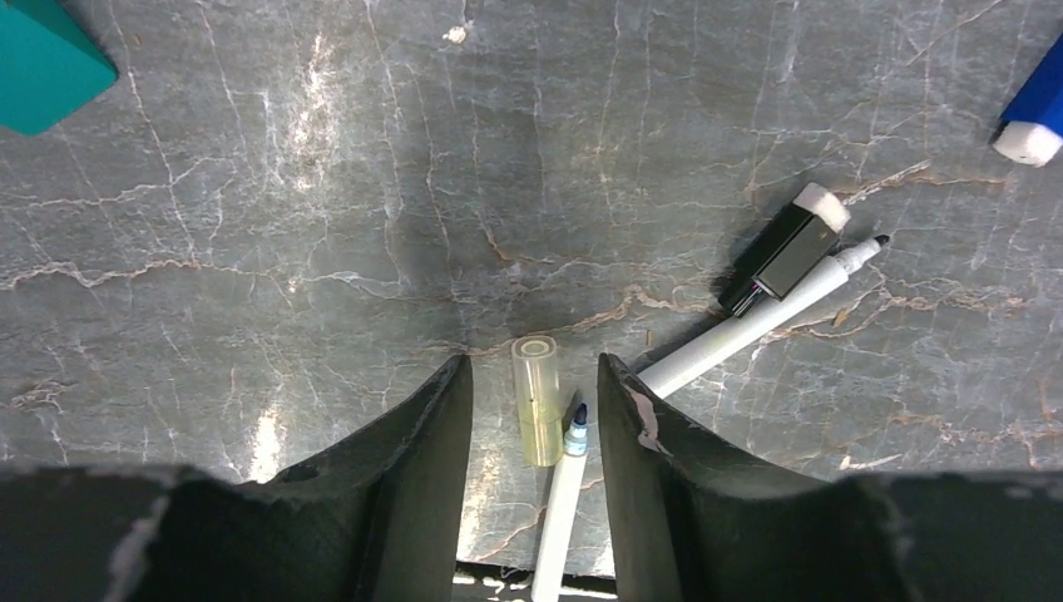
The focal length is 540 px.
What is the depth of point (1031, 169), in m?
0.15
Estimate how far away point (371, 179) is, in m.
0.13
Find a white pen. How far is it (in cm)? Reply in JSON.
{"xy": [688, 363], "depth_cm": 15.6}
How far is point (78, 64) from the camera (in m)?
0.11
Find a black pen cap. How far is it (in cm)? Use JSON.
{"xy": [795, 241], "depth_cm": 14.0}
